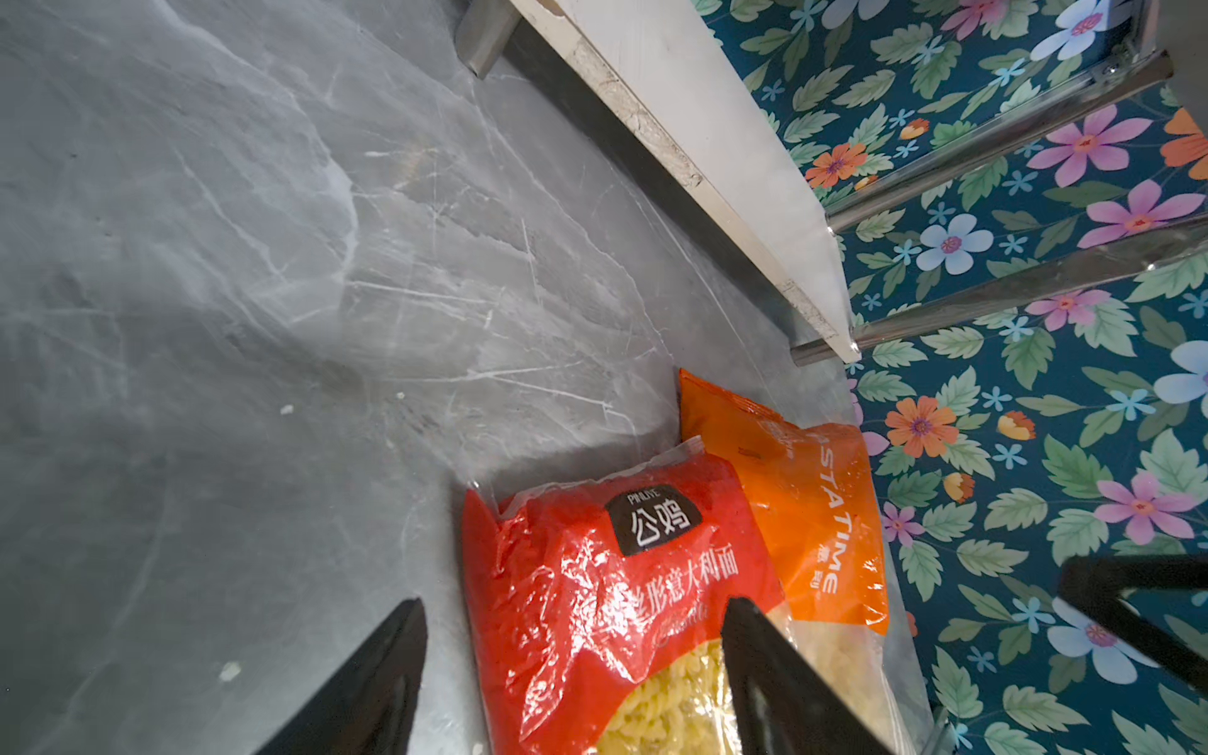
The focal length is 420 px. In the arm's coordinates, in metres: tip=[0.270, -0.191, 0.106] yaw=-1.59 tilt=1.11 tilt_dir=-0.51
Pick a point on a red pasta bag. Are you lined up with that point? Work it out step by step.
Red pasta bag: pixel (606, 570)
Where the gripper would land if lowered straight down: (410, 609)
Error right in the image ~ 0.056 m
Error up in the image ~ 0.012 m
Image right, in the arm's axes = (cos(yaw), sin(yaw)) = (cos(-1.59), sin(-1.59)) = (-0.019, -1.000)
Image up, in the arm's axes = (-sin(yaw), cos(yaw)) = (1.000, -0.019)
Move = error right * image right + error up * image up = 0.056 * (-0.019, -1.000) + 0.012 * (1.000, -0.019) = (0.011, -0.056) m
New position = tip + move = (0.270, -0.191) + (0.011, -0.056) = (0.281, -0.247) m
Distance to move = sqrt(0.011**2 + (-0.056)**2) = 0.057 m
Lined up (within 0.02 m)? 0.057 >= 0.02, so no
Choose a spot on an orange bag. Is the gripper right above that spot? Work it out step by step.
Orange bag: pixel (803, 470)
Where the gripper would land if lowered straight down: (410, 609)
Error right in the image ~ 0.241 m
Error up in the image ~ 0.079 m
Image right, in the arm's axes = (cos(yaw), sin(yaw)) = (cos(-1.59), sin(-1.59)) = (-0.019, -1.000)
Image up, in the arm's axes = (-sin(yaw), cos(yaw)) = (1.000, -0.019)
Move = error right * image right + error up * image up = 0.241 * (-0.019, -1.000) + 0.079 * (1.000, -0.019) = (0.074, -0.243) m
New position = tip + move = (0.270, -0.191) + (0.074, -0.243) = (0.344, -0.434) m
Distance to move = sqrt(0.074**2 + (-0.243)**2) = 0.254 m
Lined up (within 0.02 m)? 0.254 >= 0.02, so no
